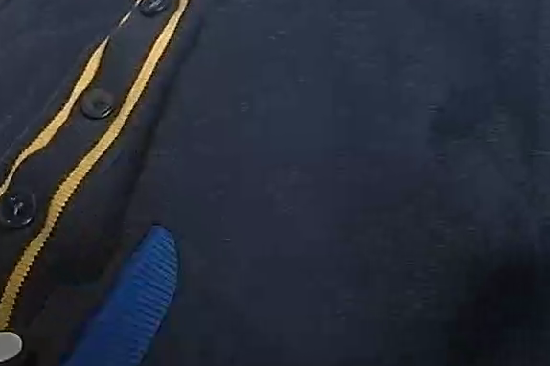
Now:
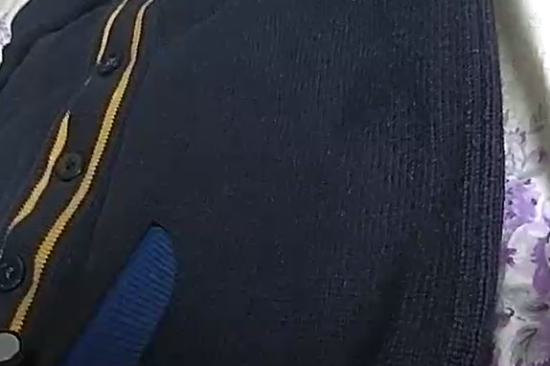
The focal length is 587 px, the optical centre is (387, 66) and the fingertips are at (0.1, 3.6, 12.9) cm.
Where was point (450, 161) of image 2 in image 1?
out of view
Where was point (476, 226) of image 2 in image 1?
out of view
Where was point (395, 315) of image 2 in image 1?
[482, 330]
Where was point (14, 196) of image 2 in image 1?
[26, 123]
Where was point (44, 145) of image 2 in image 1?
[69, 75]
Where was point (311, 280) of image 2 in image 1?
[386, 281]
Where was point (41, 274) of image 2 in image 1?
[57, 217]
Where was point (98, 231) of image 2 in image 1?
[141, 184]
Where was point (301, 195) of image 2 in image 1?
[389, 194]
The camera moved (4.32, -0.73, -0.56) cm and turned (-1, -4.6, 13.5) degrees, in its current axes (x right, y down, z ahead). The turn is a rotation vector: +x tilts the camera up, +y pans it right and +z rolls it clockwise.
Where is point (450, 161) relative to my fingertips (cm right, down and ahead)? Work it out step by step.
In image 1: out of view, so can't triangulate
Estimated depth ≈ 14.1 cm
Right of the camera = (x − centre x) × depth / focal length = (450 − 387) × 14.1 / 587 = 1.5 cm
Down from the camera = (y − centre y) × depth / focal length = (161 − 66) × 14.1 / 587 = 2.3 cm
Offset = (right, down, depth) − fingertips = (1.5, 2.3, 14.1) − (0.1, 3.6, 12.9) = (1.4, -1.3, 1.2) cm
Would closing now pinch that exact spot? maybe
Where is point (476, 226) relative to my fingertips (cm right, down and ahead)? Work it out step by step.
In image 1: out of view, so can't triangulate
Estimated depth ≈ 12.6 cm
Right of the camera ≈ 2.0 cm
Down from the camera ≈ 3.6 cm
Offset = (right, down, depth) − fingertips = (2.0, 3.6, 12.6) − (0.1, 3.6, 12.9) = (1.9, 0.0, -0.3) cm
Would closing now pinch that exact spot? yes
